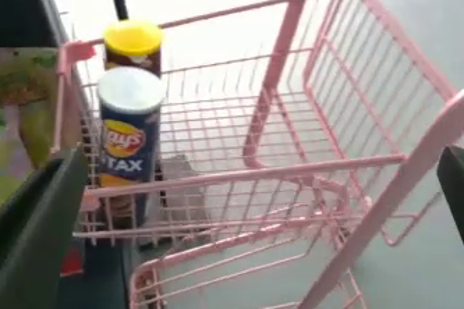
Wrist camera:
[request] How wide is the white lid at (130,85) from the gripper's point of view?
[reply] The white lid at (130,85): about 0.063 m.
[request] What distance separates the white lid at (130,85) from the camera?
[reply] Depth: 0.451 m.
